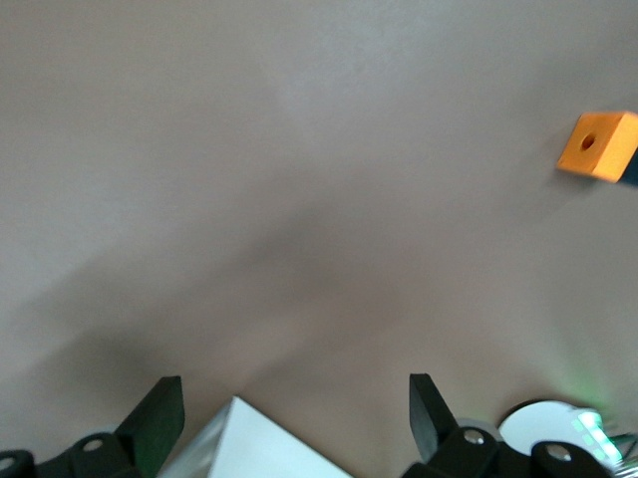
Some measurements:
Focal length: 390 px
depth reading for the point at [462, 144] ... 50.3 centimeters
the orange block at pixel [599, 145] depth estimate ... 44.5 centimeters
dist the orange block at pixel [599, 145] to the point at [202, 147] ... 48.4 centimeters
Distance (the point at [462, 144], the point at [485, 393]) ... 40.2 centimeters
